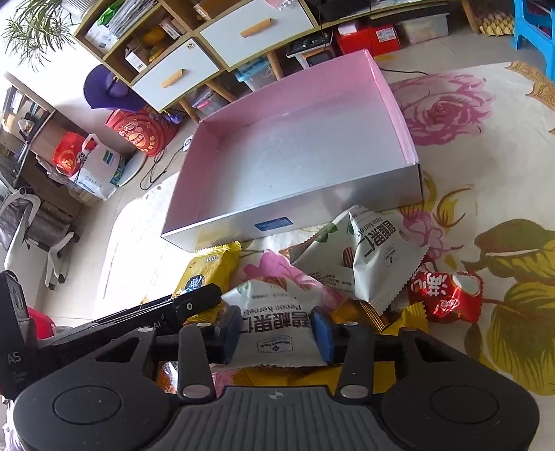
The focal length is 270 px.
1. Depth of point (85, 269) minus depth of the red candy wrapper @ (444, 298), in inches? No need to be exact. Just the number.
47
2. What's the depth to point (132, 42), in inches? No need to be exact. Just the number.
33
3. Give the 3D distance separating the box @ (294, 213) and the red candy wrapper @ (444, 298). Give it in inches. No need to be exact. Just the number.
5
4. Tell me whether the box @ (294, 213) is closer to the camera than the white pecan kernel packet @ (276, 314).
No
5. Looking at this photo, what's the depth of point (366, 65), in inches? No need to be exact. Just the number.
11
